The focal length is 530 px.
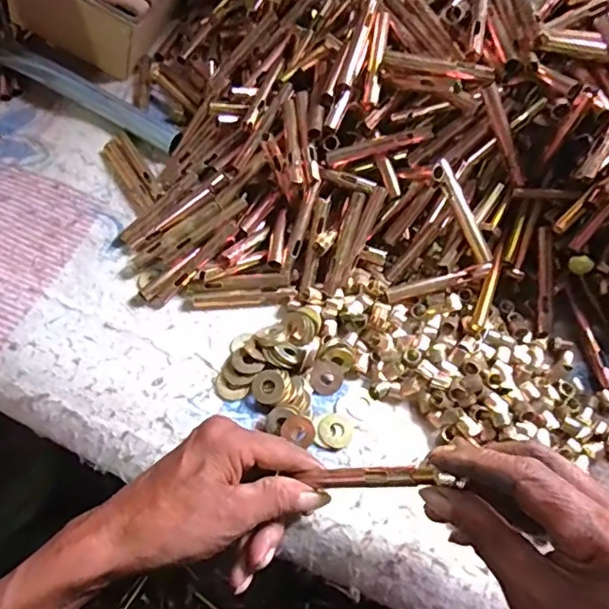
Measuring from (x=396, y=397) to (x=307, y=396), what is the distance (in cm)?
6.7

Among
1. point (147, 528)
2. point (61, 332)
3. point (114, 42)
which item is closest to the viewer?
point (147, 528)

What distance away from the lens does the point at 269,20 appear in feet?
1.564

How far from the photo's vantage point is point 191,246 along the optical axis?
42.4 cm

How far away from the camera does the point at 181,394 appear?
0.382 metres

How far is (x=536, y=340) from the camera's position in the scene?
17.01 inches

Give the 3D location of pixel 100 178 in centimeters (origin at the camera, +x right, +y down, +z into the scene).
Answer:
(-18.7, -11.4, 46.4)

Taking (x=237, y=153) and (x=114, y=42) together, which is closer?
(x=237, y=153)

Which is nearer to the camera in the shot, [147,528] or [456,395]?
[147,528]

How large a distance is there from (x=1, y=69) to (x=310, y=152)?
0.337m

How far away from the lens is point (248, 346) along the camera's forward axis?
0.403m

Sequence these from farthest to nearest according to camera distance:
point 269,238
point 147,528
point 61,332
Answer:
point 269,238 → point 61,332 → point 147,528

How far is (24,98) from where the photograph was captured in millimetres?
505

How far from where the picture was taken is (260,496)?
0.994ft

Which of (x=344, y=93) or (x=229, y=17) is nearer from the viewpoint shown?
(x=344, y=93)

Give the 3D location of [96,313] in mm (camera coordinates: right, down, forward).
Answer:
(-166, 7, 406)

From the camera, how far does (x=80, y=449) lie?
367mm

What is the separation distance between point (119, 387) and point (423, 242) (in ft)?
0.868

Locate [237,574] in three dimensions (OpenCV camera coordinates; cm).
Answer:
(-4.0, 16.0, 30.8)

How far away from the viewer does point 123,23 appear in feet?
1.547

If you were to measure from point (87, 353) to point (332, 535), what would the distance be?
0.219 metres

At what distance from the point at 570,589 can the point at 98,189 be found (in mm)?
435

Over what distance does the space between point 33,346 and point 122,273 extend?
91mm
